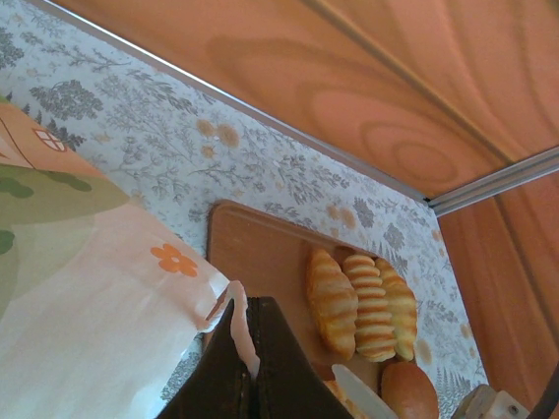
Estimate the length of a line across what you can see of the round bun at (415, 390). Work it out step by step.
True span ≈ 7.3 cm
Edge pixels: (381, 390), (434, 390)
Span in pixels = 434 − 381 = 53 px
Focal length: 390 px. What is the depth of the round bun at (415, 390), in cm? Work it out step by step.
Depth = focal length × true span ÷ span in pixels = 390 × 7.3 ÷ 53 = 53.7 cm
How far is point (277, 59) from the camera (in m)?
0.585
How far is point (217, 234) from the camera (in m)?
0.462
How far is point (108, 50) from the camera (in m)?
0.488
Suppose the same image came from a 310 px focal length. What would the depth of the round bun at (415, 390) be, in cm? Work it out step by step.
Depth = focal length × true span ÷ span in pixels = 310 × 7.3 ÷ 53 = 42.7 cm
